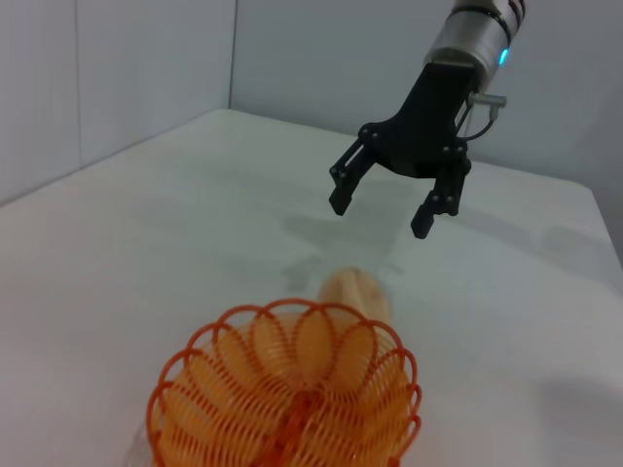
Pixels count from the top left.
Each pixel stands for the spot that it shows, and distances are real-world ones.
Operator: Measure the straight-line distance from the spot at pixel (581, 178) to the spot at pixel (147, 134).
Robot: 63.1 cm
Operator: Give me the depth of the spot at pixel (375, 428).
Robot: 35.1 cm
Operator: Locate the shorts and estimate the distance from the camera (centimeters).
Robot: No shorts visible
